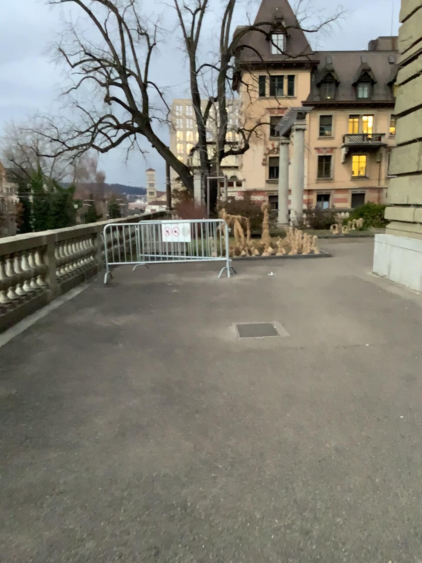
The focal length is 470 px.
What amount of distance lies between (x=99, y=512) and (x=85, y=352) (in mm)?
2692

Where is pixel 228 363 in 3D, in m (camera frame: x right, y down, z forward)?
(0.17, 0.82, 4.37)

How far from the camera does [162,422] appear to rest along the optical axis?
320 centimetres

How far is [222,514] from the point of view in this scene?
222cm

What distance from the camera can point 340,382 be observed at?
3.74 m

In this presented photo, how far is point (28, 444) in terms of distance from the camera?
2979mm

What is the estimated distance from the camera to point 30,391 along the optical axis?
12.6 feet

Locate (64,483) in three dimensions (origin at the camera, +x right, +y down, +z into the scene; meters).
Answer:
(-0.79, 1.13, 2.53)

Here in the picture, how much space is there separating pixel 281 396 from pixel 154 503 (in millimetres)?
1490

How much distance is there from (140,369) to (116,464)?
1599 millimetres

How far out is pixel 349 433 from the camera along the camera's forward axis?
2.92m

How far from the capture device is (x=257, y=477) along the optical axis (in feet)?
8.20

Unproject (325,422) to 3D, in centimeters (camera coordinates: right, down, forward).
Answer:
(76, 97, 308)

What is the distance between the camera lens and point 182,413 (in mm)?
3328

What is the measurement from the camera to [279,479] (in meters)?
2.47

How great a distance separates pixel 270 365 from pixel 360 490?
6.29ft
